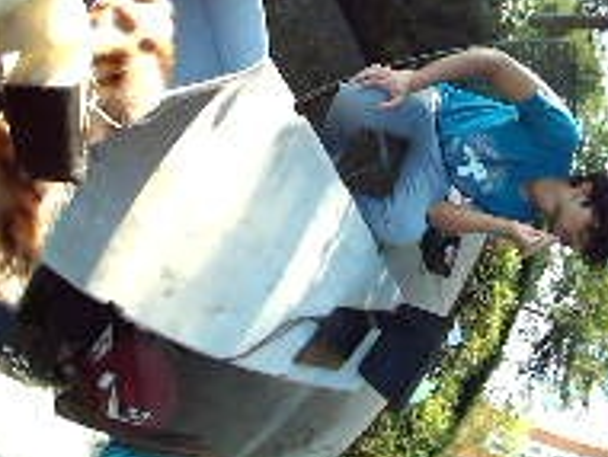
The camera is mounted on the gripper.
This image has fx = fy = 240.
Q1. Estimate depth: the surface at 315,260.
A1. 0.698 meters

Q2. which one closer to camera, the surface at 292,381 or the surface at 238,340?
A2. The surface at 238,340

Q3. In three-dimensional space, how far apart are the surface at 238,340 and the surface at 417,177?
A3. 0.780 meters

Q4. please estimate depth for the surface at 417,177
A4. 0.803 meters

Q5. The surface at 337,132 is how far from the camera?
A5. 0.813 meters

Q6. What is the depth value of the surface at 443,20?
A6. 0.856 meters

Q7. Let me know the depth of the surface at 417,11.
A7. 0.893 meters

